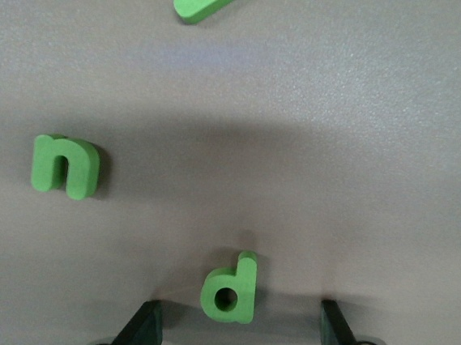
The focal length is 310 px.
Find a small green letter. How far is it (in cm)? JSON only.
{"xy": [224, 281], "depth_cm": 13.4}
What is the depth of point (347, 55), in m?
0.12
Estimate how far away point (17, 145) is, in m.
0.13
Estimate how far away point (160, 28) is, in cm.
12.0
